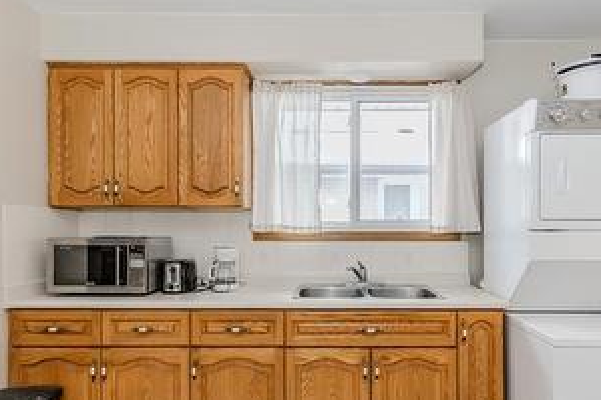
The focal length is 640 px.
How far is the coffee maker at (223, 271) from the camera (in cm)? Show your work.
Edges: (223, 245), (223, 291)
Real size ≈ 26.2 cm
Size in pixels = 291 - 245 = 46 px
Distance from the camera = focal length · real size / size in pixels = 640 · 26.2 / 46 = 364.5 cm
